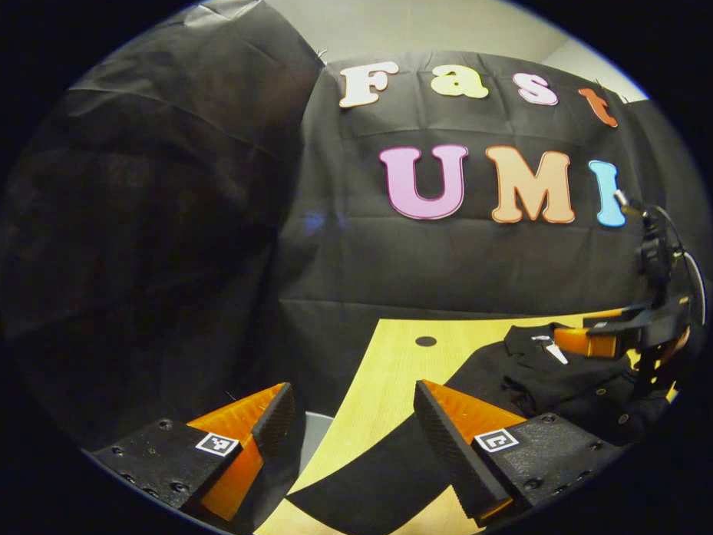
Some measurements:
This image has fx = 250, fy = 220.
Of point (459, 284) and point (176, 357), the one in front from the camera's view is point (176, 357).
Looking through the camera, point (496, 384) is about 317 millimeters away.
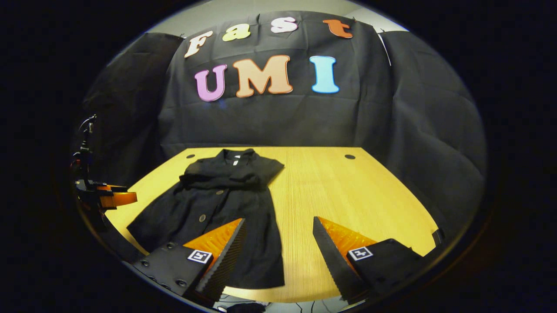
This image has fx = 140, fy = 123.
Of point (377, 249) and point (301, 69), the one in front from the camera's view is point (377, 249).
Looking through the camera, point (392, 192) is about 353 millimeters away.
